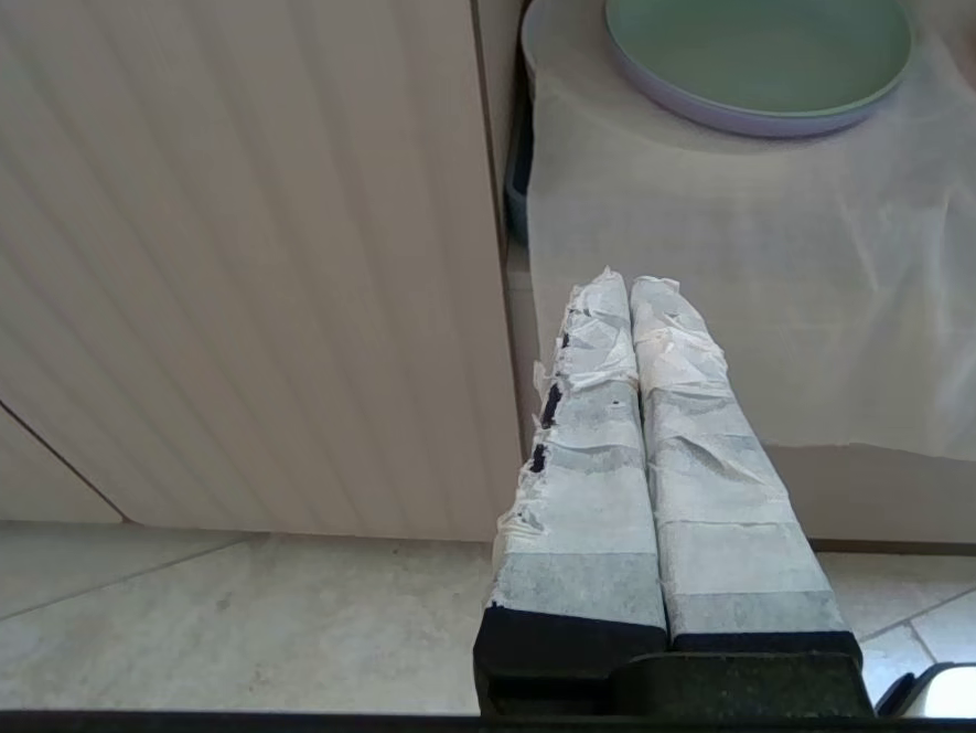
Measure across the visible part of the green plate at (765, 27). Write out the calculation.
Physical size: about 20.0 cm
Endpoints: (608, 27), (910, 27)
Size in pixels = 910 - 608 = 302 px
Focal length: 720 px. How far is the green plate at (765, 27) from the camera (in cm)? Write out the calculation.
Depth = focal length * physical size / size in pixels = 720 * 20.0 / 302 = 47.7 cm
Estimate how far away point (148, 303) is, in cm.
44.7
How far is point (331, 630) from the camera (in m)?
0.72
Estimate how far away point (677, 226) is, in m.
0.42
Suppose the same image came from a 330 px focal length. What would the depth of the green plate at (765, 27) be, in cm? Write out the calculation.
Depth = focal length * physical size / size in pixels = 330 * 20.0 / 302 = 21.9 cm
